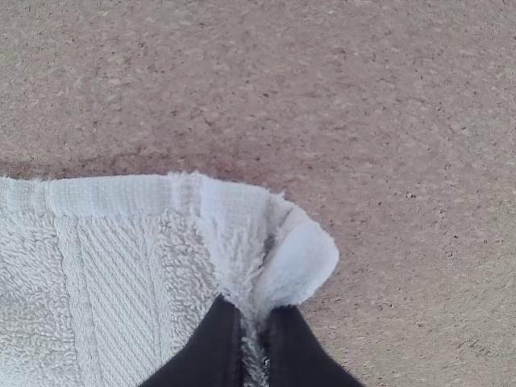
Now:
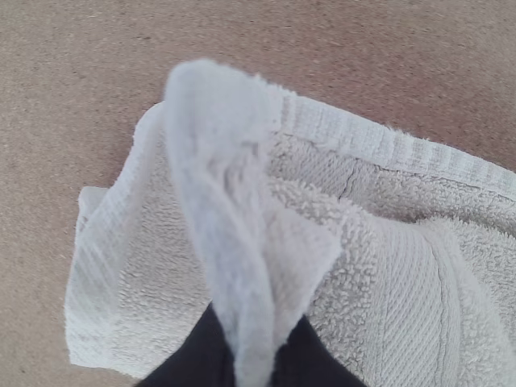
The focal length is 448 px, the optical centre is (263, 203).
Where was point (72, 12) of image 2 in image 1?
out of view
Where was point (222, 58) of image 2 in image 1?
out of view
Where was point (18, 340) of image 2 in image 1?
out of view
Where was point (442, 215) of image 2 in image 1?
out of view
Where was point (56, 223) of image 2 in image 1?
out of view
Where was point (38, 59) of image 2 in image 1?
out of view
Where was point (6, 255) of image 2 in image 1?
out of view
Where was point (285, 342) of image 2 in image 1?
on the gripper
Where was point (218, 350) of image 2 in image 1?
on the gripper
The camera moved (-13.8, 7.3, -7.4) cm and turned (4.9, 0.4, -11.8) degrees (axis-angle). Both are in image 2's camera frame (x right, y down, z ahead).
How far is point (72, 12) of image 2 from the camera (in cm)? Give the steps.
Match in image 1: out of view, so can't triangulate
Depth by eye ≈ 17.0 cm
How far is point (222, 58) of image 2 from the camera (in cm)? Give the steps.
Match in image 1: out of view, so can't triangulate
Depth by eye ≈ 17.3 cm
